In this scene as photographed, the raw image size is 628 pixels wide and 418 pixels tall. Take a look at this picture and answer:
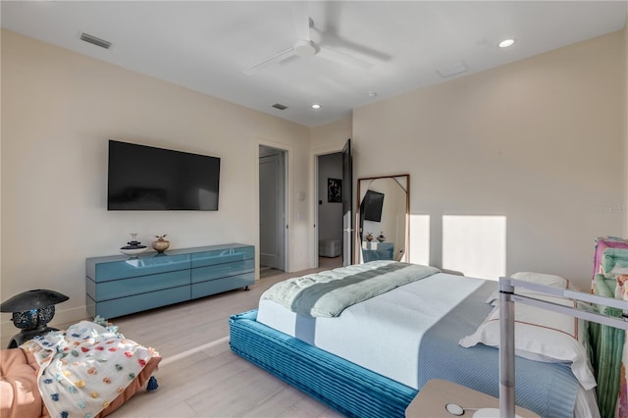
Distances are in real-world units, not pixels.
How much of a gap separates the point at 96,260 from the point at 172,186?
1.15 m

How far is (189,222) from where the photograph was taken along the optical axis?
3.92 m

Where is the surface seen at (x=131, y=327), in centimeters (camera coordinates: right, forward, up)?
(-183, 285, -119)

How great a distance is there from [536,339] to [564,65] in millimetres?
3042

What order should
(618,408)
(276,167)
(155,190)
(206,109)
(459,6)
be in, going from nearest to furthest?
1. (618,408)
2. (459,6)
3. (155,190)
4. (206,109)
5. (276,167)

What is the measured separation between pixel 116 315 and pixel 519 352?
3401mm

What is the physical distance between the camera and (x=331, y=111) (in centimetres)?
478

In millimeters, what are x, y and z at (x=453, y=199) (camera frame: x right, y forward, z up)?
(1754, 3562, 117)

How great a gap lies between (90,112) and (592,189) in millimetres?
5195

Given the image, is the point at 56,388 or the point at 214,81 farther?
the point at 214,81

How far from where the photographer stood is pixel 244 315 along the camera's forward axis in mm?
2330

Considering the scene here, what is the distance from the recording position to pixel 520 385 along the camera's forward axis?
45.1 inches

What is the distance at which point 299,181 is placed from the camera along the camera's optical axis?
5430mm

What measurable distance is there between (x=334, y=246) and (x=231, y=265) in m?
3.33

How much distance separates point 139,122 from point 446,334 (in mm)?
3856

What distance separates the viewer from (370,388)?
57.8 inches

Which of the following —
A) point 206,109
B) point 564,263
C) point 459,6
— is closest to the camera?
point 459,6

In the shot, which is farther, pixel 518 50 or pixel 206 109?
pixel 206 109

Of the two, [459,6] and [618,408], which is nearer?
[618,408]

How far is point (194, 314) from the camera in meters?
3.21

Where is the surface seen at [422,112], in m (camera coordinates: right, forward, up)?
(1.47, 3.84, 1.31)

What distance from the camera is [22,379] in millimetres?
1569

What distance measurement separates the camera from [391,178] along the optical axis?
4.17 m
